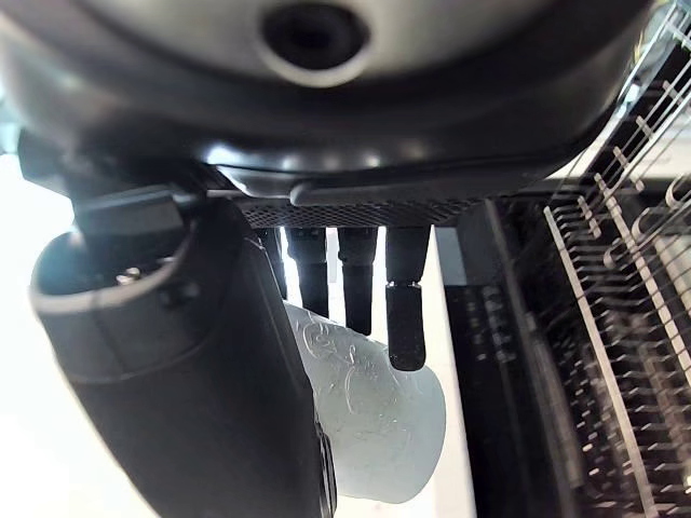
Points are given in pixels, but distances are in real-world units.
The Euclidean distance from the spot at (x=460, y=95) to the spot at (x=211, y=447) measures 70 mm.
The camera is separated from the spot at (x=211, y=447) by 57 mm.
The distance between the lens and the spot at (x=251, y=491) is 64 mm.
A string stretched from the spot at (x=433, y=442) to the spot at (x=203, y=331) would measure 121 mm.
The image puts the spot at (x=203, y=331) at a depth of 51 mm.
